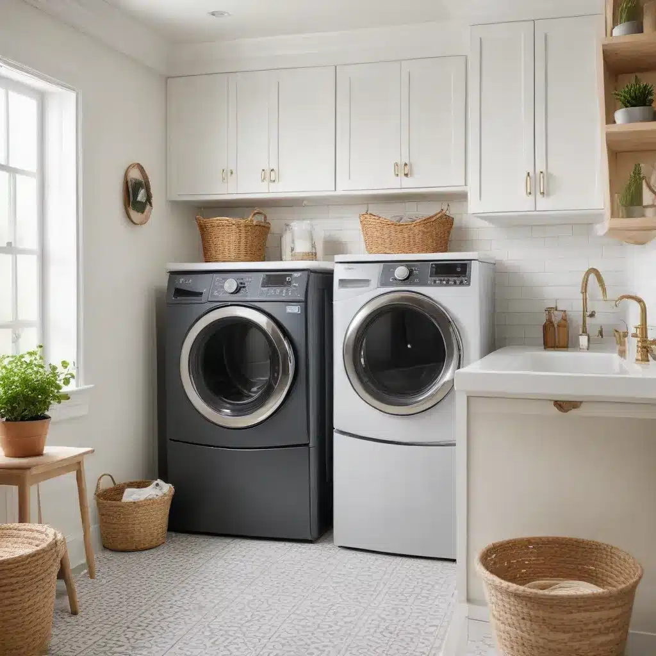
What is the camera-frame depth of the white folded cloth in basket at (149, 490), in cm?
360.2
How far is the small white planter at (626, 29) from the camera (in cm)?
264.3
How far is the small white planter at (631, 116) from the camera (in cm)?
257.4
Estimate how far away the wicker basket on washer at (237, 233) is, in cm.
399.2
